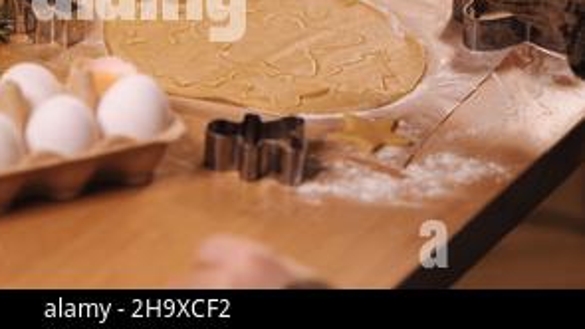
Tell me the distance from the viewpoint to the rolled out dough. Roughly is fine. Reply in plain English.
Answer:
Depth: 1.5 metres.
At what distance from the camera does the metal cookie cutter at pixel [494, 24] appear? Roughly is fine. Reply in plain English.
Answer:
I'd estimate 1.5 metres.
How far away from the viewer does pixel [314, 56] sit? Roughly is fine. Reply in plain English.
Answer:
It's roughly 1.5 metres from the lens.
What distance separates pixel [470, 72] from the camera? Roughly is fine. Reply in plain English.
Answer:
That's 1.5 metres.
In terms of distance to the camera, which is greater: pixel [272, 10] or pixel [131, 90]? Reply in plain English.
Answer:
Pixel [272, 10] is farther.
